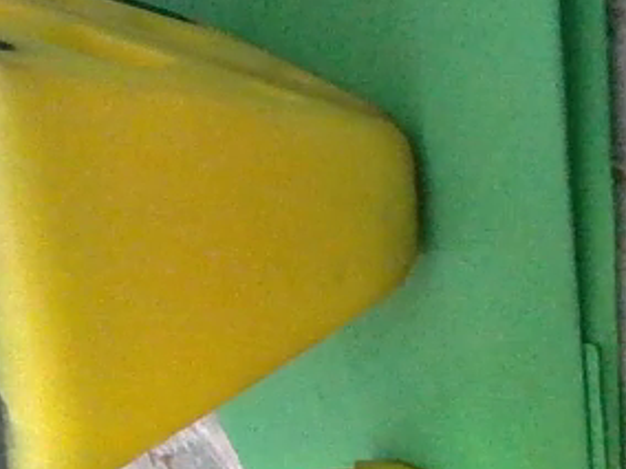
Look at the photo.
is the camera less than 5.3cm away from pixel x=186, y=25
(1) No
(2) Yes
(1)
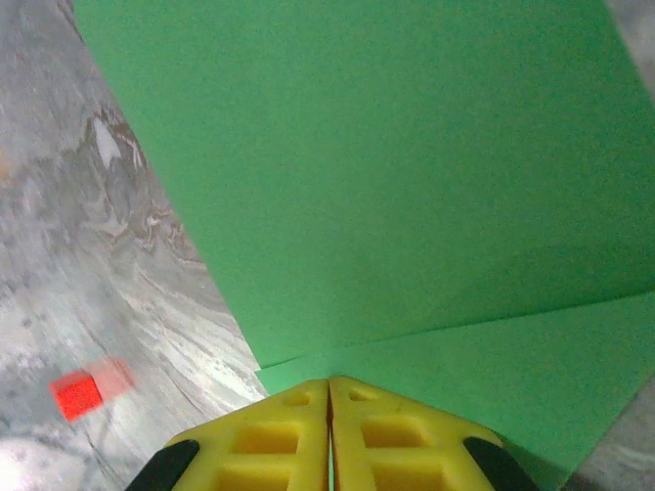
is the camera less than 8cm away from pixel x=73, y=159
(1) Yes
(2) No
(2)
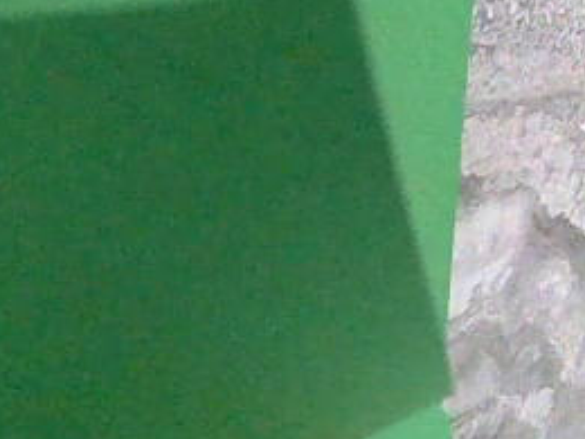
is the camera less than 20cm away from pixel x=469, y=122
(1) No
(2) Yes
(2)
